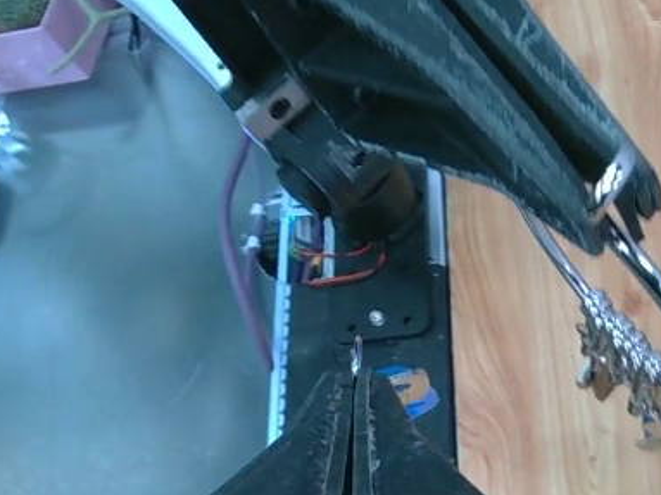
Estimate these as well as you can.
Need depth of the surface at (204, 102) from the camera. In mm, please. 681 millimetres
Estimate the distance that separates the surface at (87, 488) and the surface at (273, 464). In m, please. 0.510 metres
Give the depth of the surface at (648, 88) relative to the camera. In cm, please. 51.6 centimetres
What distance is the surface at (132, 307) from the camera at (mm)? 608 millimetres
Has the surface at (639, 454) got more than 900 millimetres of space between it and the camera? no
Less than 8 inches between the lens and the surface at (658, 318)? no
